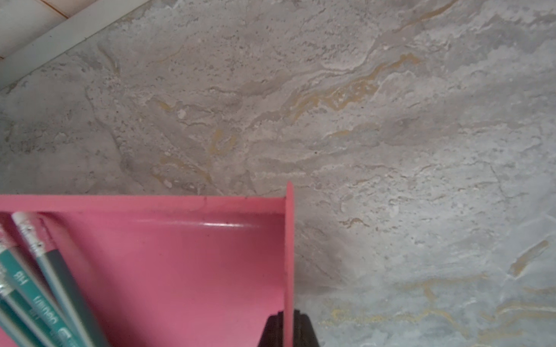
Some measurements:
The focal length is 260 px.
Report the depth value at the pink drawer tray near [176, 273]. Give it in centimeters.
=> Approximately 11.5 cm.
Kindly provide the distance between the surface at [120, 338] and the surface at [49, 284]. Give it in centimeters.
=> Approximately 3.9 cm.
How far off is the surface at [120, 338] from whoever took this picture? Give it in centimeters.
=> Approximately 12.3 cm.
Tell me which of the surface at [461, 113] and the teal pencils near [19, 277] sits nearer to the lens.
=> The teal pencils near [19, 277].
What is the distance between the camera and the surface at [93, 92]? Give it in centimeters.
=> Approximately 17.7 cm.
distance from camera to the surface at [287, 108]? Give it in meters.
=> Approximately 0.153 m.
